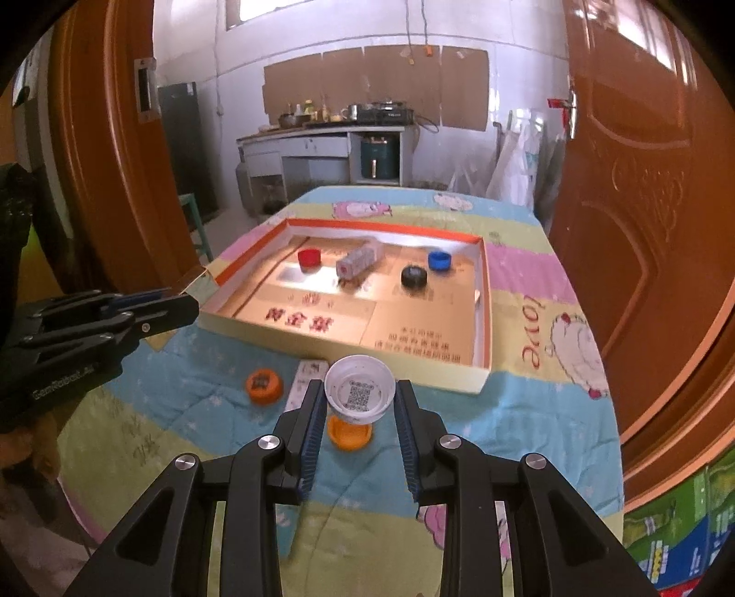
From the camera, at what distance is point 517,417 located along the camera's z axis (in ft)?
0.619

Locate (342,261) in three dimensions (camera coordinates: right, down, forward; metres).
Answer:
(-0.022, -0.060, 0.318)

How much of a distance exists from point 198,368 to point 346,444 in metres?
0.165

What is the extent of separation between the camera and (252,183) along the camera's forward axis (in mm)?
1883

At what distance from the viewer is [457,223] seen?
0.461 metres

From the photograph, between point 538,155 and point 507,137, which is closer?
point 538,155

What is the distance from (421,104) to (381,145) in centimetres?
54.0

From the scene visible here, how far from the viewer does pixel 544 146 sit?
3.708 feet

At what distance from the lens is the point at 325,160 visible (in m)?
1.861

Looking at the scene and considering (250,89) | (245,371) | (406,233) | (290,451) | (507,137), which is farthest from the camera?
(250,89)

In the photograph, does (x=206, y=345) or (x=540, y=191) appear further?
(x=540, y=191)

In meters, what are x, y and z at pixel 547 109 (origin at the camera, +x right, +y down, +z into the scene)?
(1.304, -1.439, 1.274)

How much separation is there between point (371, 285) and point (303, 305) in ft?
0.256

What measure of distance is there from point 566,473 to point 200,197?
3056mm

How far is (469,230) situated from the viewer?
17.30 inches

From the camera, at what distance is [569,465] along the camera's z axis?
0.149m

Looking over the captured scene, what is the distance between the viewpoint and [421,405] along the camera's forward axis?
20.5cm

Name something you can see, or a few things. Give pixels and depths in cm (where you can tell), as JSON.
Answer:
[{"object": "black cap", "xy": [414, 277], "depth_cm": 30.6}, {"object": "patterned tablecloth", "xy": [528, 413], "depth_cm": 19.0}, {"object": "blue cap", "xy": [440, 260], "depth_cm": 35.2}, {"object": "orange cap", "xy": [349, 434], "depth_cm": 18.6}, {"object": "white cap", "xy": [359, 389], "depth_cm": 12.3}, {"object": "white flat box", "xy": [306, 384]}]
